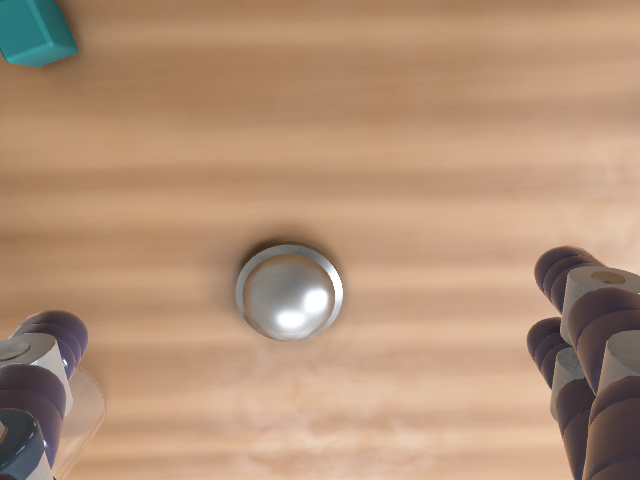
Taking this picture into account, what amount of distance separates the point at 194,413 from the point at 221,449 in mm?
41

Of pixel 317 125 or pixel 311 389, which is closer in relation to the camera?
pixel 317 125

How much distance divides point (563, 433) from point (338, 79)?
0.227 metres

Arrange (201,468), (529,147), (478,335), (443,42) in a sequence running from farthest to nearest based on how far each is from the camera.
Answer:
(201,468), (478,335), (529,147), (443,42)

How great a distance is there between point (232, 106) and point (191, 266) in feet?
0.376

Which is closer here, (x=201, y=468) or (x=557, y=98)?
(x=557, y=98)

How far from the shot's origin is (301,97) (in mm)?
267

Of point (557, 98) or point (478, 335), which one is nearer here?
point (557, 98)

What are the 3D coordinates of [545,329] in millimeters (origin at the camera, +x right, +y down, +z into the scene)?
(66, 26, 124)

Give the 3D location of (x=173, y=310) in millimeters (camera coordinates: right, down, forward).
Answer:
(-108, 52, 311)

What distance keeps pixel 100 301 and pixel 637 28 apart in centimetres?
39.9

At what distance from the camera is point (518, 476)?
365mm

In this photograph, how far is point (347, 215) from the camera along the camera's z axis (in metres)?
0.291

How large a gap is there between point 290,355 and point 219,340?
0.055 metres

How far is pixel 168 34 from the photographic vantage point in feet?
0.836

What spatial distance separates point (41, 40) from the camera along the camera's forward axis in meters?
0.228

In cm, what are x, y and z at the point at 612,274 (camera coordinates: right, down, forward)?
(6.8, 0.8, 9.8)

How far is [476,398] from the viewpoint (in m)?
0.340

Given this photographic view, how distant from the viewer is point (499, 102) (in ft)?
0.887

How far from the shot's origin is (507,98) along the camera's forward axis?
270 millimetres

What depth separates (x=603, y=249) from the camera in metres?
0.303

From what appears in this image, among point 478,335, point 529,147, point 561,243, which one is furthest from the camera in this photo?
point 478,335

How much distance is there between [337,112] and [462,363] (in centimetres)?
21.3
